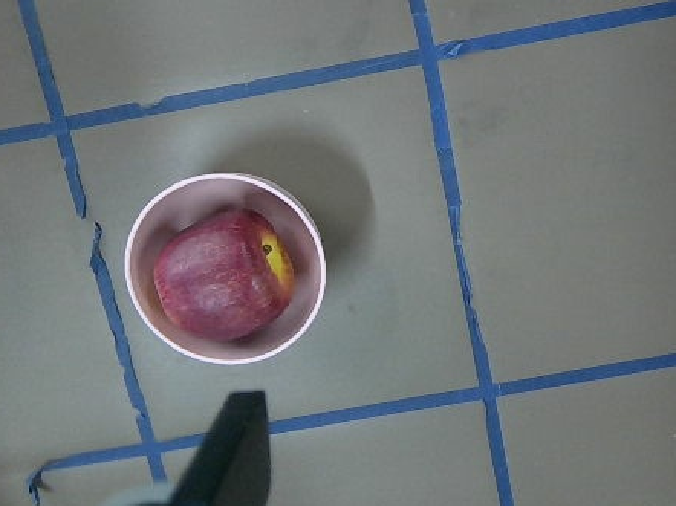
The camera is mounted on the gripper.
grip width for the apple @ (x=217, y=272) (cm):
8.1
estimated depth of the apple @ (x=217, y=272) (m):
0.425
